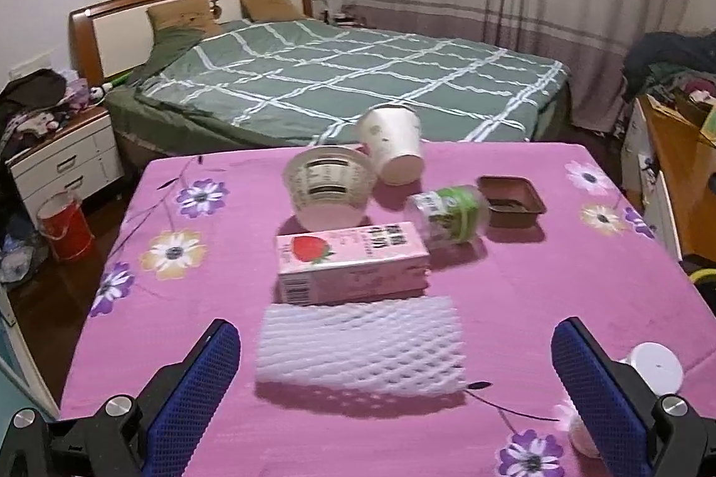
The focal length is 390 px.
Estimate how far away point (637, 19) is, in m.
2.171
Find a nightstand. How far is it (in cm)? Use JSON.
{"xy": [79, 160], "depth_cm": 137.1}
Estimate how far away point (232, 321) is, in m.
0.288
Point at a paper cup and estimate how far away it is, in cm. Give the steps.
Pixel: (389, 129)
Opposite edges: (377, 106), (415, 180)
Size in the image = √((415 - 377)² + (180 - 106)²) = 83 px
Physical size ≈ 10.2 cm
Depth = focal length · physical size / size in the image = 390 · 10.2 / 83 = 47.9 cm
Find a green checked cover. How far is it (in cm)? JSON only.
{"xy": [294, 81], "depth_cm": 143.9}
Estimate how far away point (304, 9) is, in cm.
277.2
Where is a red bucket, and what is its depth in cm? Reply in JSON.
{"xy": [61, 220], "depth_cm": 119.4}
